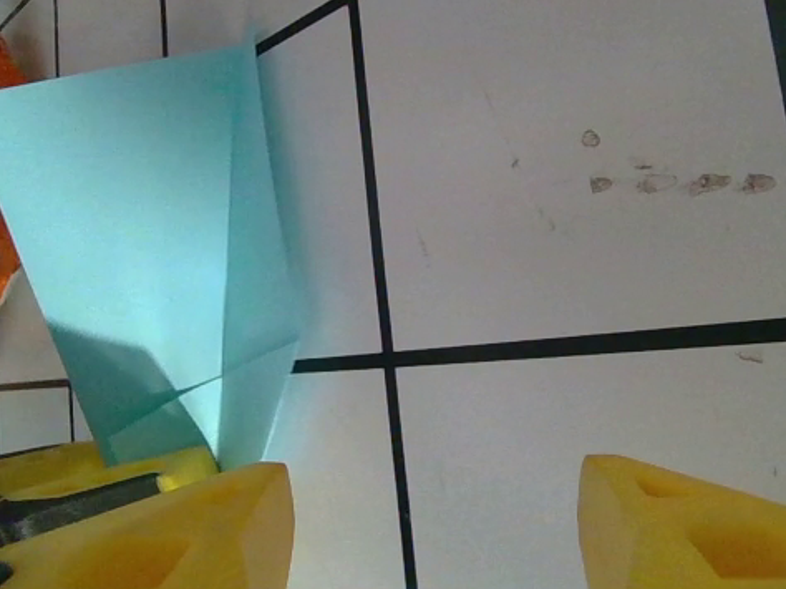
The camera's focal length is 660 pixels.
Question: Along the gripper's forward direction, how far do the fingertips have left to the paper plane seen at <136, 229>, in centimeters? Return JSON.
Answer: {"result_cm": 11.5}

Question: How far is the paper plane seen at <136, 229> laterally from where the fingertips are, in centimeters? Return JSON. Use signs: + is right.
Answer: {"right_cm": -8.9}

